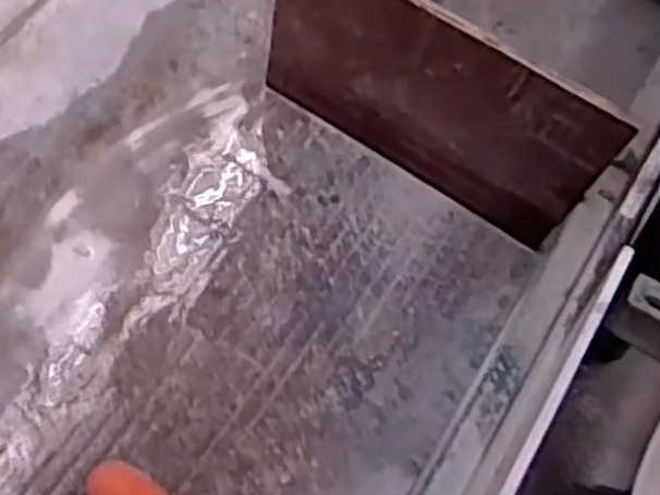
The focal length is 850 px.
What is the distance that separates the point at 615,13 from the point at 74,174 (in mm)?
1082

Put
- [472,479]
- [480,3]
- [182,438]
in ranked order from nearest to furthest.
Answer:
[472,479] < [182,438] < [480,3]

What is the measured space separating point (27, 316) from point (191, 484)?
1.188ft

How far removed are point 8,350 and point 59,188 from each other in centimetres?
28.1

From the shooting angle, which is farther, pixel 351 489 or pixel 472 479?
pixel 351 489

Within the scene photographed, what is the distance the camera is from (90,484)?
1.202 meters

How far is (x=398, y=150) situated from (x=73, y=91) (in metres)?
0.590

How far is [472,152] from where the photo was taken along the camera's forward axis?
1.364 meters

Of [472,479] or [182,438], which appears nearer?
[472,479]

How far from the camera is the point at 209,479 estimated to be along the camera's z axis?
1267 millimetres

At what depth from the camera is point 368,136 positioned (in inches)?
58.57

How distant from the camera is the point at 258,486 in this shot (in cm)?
127.6

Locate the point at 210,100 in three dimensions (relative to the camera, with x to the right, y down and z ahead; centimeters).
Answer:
(-21.8, -26.7, 151.5)

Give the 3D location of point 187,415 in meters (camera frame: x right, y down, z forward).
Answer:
(-0.216, 0.248, 1.299)

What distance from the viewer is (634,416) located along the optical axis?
1362 mm

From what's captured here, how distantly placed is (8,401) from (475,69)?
0.842 m

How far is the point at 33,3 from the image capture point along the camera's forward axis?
154.1 centimetres

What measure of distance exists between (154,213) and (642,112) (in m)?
0.800

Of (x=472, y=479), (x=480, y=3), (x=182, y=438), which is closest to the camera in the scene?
(x=472, y=479)

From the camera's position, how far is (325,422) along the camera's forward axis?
1.327 metres

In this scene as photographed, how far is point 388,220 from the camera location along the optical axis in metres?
1.475

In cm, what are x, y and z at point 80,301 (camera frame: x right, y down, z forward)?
(-39.7, 8.5, 133.8)
